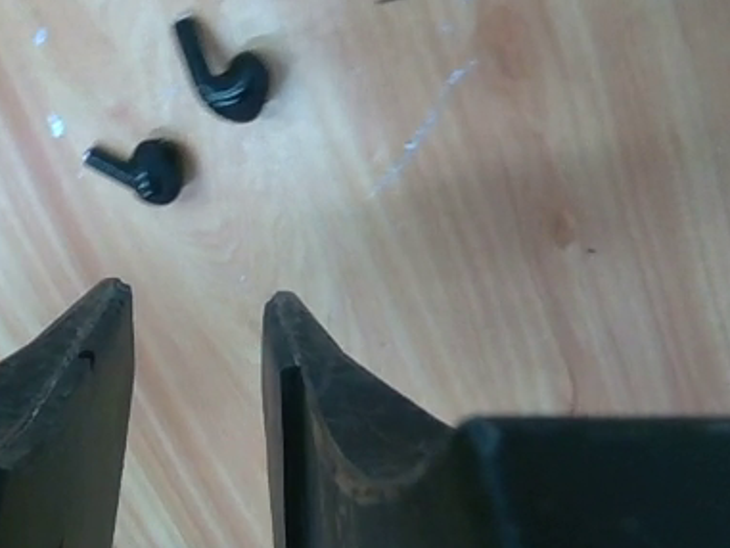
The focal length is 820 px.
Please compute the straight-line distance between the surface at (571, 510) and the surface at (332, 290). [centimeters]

about 20cm

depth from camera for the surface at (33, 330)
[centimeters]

about 27cm

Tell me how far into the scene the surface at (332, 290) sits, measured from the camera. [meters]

about 0.24m

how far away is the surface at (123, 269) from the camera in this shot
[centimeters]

about 25cm

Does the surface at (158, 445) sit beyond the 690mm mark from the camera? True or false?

false

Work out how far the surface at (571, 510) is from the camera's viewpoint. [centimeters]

about 3cm

